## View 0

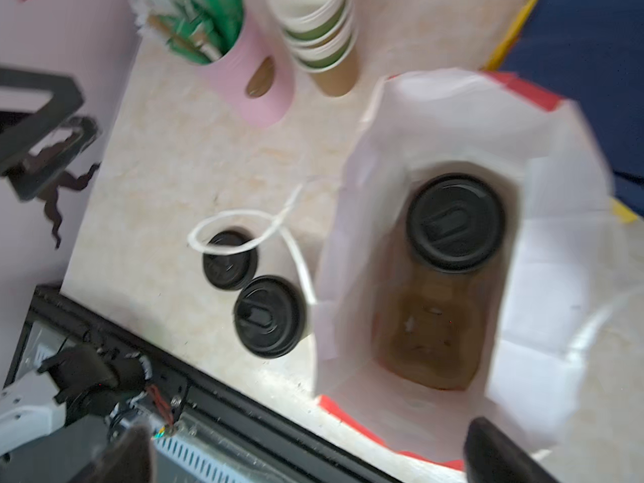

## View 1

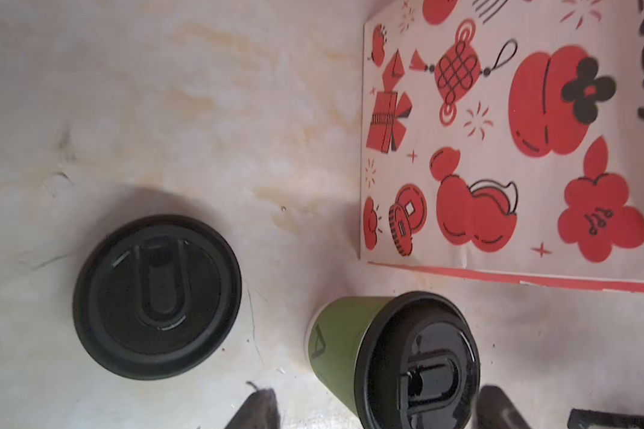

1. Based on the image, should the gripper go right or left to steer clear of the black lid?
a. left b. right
b
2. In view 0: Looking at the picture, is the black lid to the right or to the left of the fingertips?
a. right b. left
a
